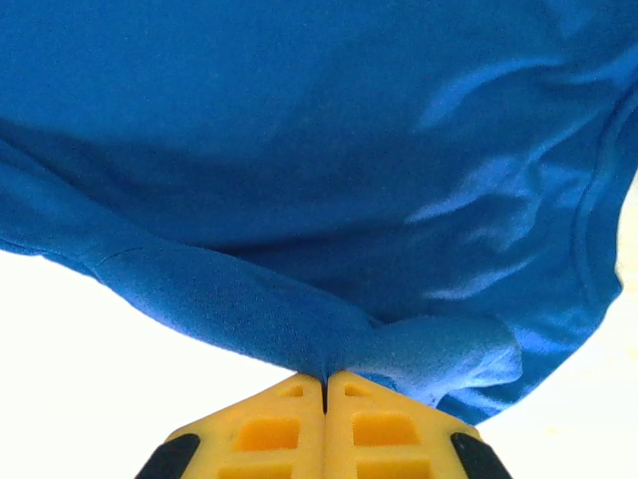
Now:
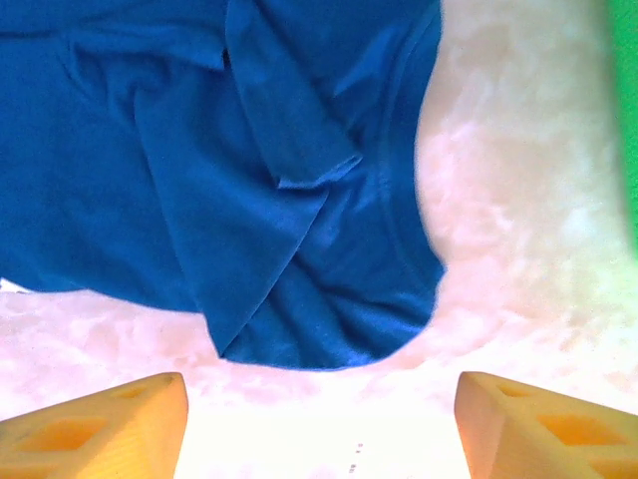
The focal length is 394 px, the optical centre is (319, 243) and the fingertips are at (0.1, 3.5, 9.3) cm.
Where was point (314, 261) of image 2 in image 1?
[503, 249]
